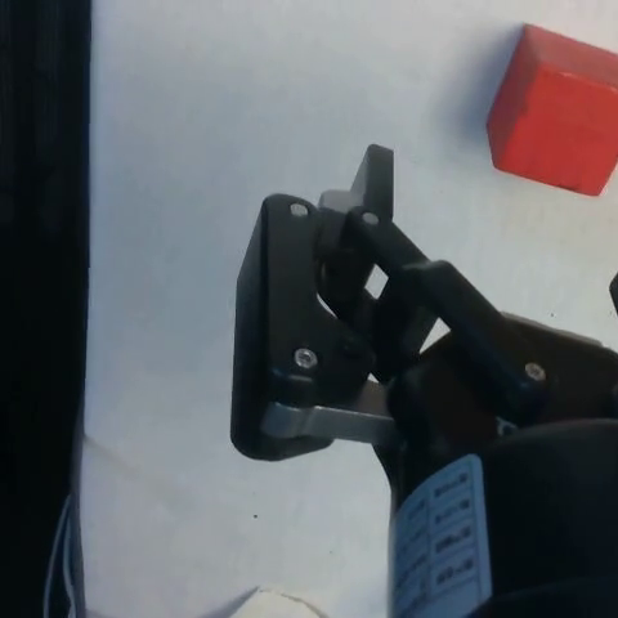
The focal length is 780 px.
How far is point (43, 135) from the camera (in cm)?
38.4
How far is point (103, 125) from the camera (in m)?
0.385
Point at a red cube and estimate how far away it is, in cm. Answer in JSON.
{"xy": [567, 108], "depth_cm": 32.1}
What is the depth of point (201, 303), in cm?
45.1
